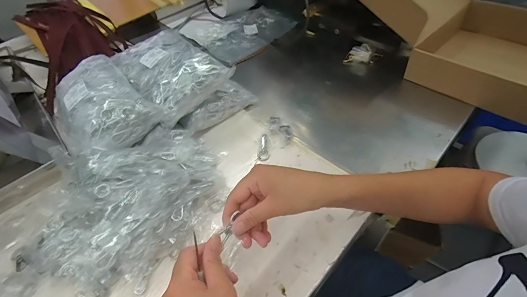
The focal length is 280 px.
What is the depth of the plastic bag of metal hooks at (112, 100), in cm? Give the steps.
Edges: (64, 76), (133, 144)
Real size: about 18.4 cm
Size in pixels = sqrt((133 - 64)^2 + (144 - 76)^2) = 97 px
Depth = focal length * real size / size in pixels = 280 * 18.4 / 97 = 53.1 cm
